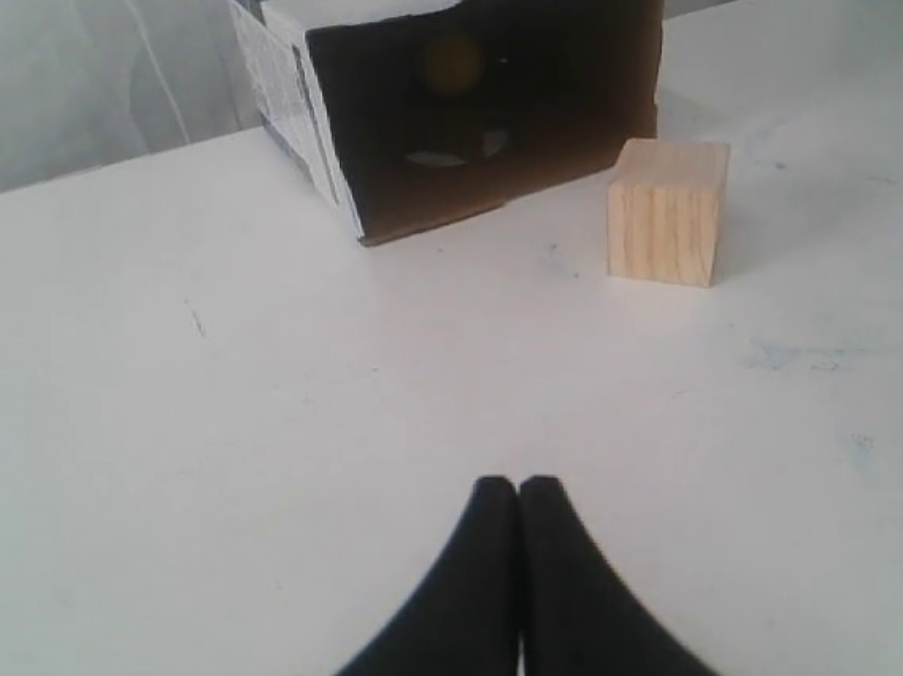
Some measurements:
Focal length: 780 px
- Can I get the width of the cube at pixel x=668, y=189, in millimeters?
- Maybe 59mm.
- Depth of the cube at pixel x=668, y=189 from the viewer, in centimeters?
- The depth is 41.4cm.
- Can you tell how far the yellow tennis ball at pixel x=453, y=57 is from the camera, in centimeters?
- 46.5cm or so.
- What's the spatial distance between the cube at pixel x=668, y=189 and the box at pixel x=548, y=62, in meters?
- Estimated: 0.143m.
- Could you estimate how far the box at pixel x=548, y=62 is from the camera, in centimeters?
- Looks like 50.2cm.
